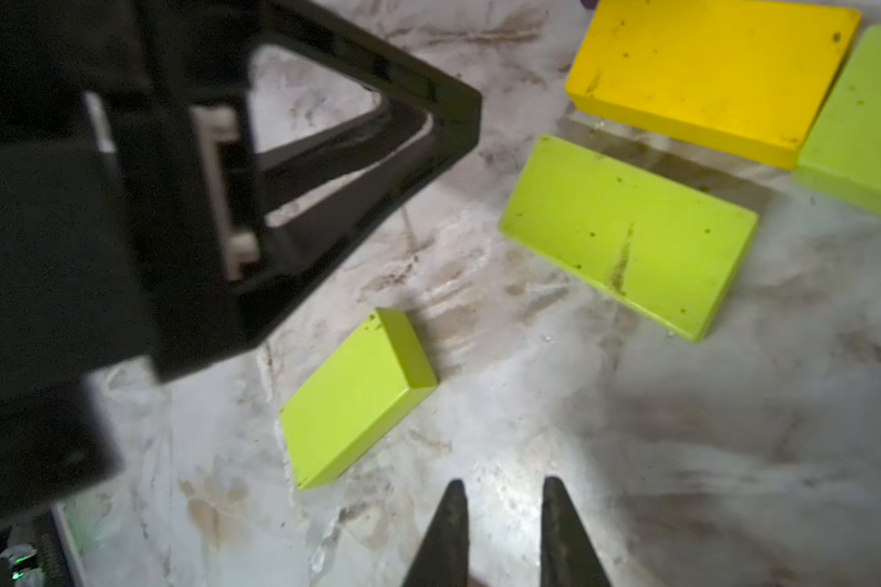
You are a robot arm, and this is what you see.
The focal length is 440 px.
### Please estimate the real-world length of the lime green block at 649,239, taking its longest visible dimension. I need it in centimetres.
Around 5.9cm, longest side.

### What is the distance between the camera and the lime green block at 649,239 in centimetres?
Looks like 10.3cm.

